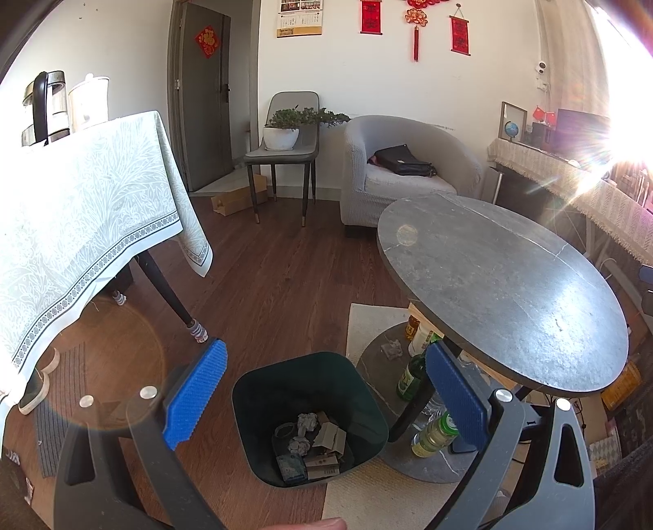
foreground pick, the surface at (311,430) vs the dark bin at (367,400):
The dark bin at (367,400).
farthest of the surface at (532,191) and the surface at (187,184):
The surface at (187,184).
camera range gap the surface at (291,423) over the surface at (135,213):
16.4 cm.
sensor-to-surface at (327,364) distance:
45.1 cm.
